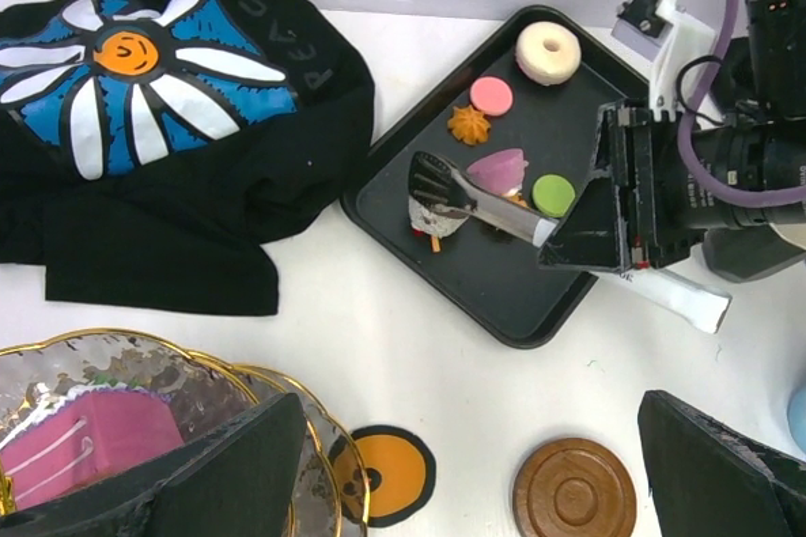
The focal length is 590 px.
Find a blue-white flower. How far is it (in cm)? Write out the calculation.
Position in the image: (135, 82)
Edges: (15, 116), (243, 35)
Apparent size = √((243 − 15)² + (116 − 35)²) = 242 px
Physical size ≈ 17.9 cm
Distance from the camera = focal length × physical size ÷ apparent size = 590 × 17.9 ÷ 242 = 43.6 cm
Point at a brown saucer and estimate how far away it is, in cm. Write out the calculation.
Position in the image: (575, 496)
Edges: (514, 503), (635, 503)
Apparent size = 635 − 514 = 121 px
Physical size ≈ 10.8 cm
Distance from the camera = focal length × physical size ÷ apparent size = 590 × 10.8 ÷ 121 = 52.7 cm
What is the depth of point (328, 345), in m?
0.505
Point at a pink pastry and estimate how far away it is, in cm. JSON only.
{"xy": [106, 431], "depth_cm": 20.8}
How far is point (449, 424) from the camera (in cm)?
50.8
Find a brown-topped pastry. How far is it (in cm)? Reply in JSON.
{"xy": [466, 123], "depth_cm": 58.4}
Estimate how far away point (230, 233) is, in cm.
48.3
